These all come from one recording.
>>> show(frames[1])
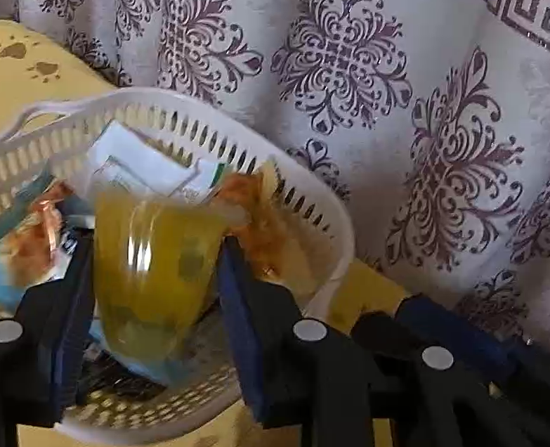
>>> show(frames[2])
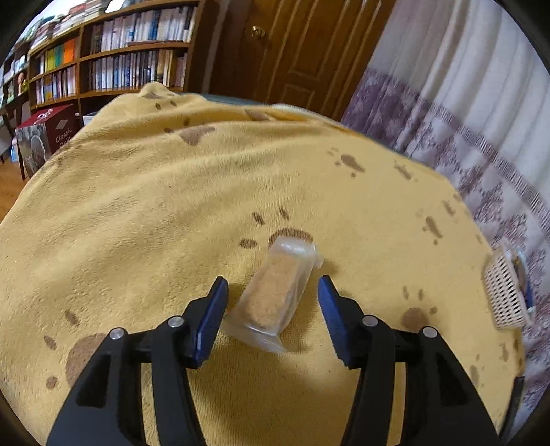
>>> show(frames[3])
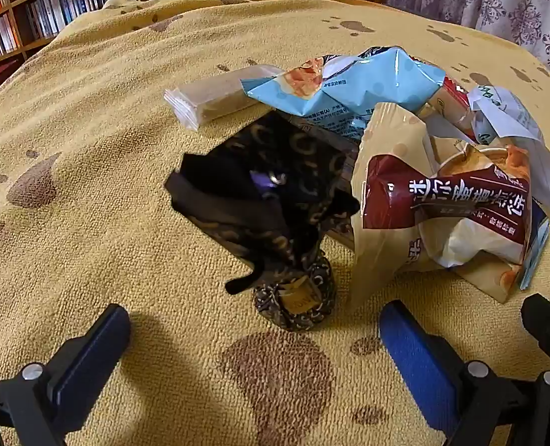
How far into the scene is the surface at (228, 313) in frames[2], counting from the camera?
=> Roughly 11.5cm
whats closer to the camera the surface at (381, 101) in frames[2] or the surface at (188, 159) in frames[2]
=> The surface at (188, 159) in frames[2]
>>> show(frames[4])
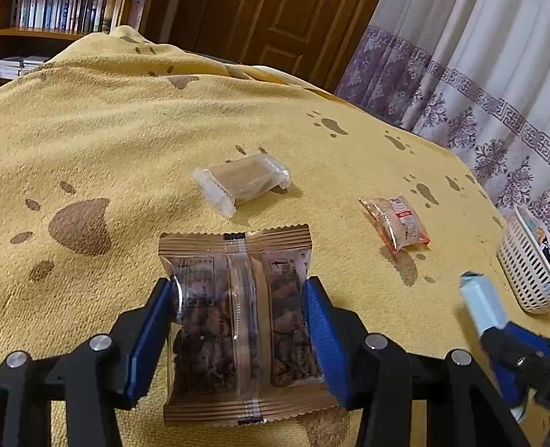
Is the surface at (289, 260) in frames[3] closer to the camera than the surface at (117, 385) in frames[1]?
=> Yes
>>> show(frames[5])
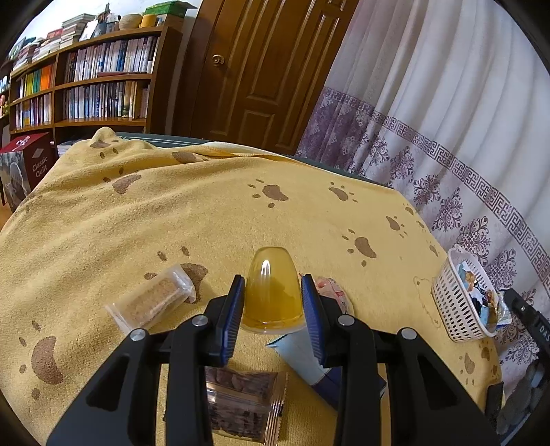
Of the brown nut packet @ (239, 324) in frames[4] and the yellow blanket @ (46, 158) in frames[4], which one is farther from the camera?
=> The yellow blanket
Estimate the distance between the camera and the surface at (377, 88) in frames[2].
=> Roughly 72.2cm
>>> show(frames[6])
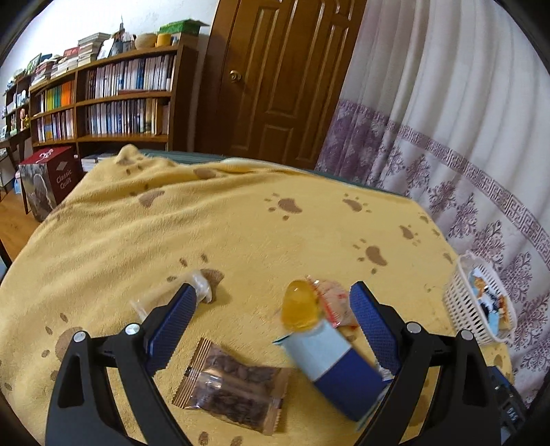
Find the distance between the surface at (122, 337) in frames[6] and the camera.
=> Roughly 5.7cm
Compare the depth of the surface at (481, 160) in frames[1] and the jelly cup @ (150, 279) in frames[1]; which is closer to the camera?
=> The jelly cup @ (150, 279) in frames[1]
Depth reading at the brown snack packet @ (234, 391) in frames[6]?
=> Roughly 11.9cm
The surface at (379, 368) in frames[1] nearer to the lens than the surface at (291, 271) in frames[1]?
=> Yes
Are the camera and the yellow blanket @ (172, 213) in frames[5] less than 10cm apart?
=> No
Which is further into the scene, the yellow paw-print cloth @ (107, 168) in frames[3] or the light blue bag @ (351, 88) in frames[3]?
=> The yellow paw-print cloth
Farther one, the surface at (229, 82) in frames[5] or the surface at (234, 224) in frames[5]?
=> The surface at (229, 82) in frames[5]
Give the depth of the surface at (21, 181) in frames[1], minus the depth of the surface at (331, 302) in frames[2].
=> 10.5cm
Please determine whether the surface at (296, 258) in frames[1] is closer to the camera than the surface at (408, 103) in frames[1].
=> Yes
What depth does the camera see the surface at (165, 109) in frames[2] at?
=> Roughly 21.8cm
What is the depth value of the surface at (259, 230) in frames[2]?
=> Roughly 16.3cm
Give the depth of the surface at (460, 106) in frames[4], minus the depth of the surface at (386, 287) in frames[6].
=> 43.8cm
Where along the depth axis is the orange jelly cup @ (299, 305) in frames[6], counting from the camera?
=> Roughly 17.2cm
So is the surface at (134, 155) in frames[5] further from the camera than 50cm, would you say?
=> No
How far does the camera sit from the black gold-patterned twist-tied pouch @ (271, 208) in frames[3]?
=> Roughly 6.3cm
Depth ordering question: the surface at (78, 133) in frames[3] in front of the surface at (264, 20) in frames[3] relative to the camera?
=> Yes
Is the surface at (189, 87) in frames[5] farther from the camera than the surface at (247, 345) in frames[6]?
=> Yes
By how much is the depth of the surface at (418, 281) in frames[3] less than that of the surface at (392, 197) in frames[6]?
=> 35.2cm
